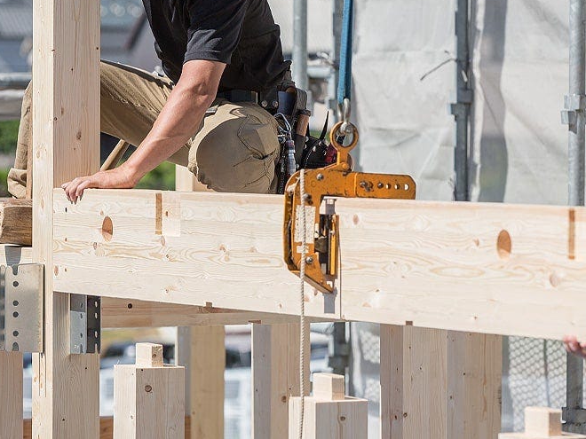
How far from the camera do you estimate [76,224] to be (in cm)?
794

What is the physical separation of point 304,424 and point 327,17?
53342mm

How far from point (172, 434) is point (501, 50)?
23.1ft

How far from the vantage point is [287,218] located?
20.8 ft

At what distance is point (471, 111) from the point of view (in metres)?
14.5

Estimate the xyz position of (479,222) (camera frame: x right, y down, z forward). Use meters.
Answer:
(0.39, 0.01, 5.59)

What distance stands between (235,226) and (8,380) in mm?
2277

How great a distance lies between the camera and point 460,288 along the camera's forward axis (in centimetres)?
571

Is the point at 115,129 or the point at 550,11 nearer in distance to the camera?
the point at 115,129

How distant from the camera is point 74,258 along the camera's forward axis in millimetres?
7991

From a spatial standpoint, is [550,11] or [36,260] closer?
[36,260]

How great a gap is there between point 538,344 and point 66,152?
23.1ft

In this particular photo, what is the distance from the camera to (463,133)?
14177 mm

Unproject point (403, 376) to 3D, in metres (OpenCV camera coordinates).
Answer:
(0.40, 0.56, 9.55)

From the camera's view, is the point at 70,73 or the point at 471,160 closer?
the point at 70,73

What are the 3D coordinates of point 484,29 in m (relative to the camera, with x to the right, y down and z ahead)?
(1.03, -1.03, 14.37)

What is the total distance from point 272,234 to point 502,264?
1180mm

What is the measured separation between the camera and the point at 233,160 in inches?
347

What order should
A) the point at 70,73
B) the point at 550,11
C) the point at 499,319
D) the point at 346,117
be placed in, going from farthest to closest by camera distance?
1. the point at 550,11
2. the point at 70,73
3. the point at 346,117
4. the point at 499,319

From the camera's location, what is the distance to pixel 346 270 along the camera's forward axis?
246 inches

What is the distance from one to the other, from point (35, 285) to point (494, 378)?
8.25 feet

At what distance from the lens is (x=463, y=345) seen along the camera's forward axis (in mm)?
9966

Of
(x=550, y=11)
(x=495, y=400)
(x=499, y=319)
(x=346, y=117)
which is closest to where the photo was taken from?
(x=499, y=319)
